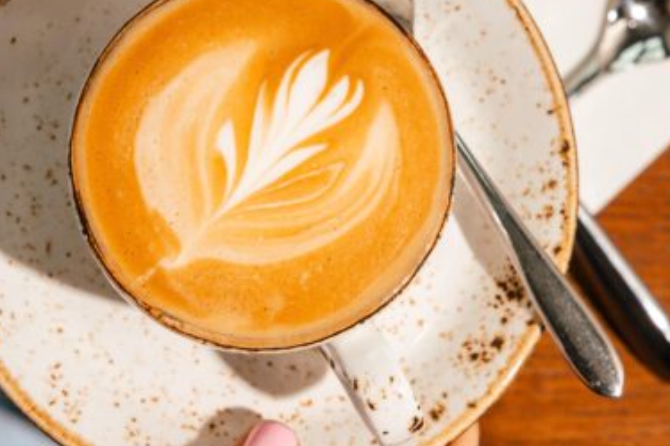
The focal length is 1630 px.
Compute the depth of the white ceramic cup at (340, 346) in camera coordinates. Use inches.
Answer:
15.6 in
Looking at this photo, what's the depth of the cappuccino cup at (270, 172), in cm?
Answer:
38.8 cm
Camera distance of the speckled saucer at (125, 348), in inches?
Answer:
16.0 in
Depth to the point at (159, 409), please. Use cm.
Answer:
40.3 cm
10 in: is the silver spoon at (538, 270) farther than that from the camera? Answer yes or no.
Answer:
yes
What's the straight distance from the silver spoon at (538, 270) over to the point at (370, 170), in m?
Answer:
0.052 m
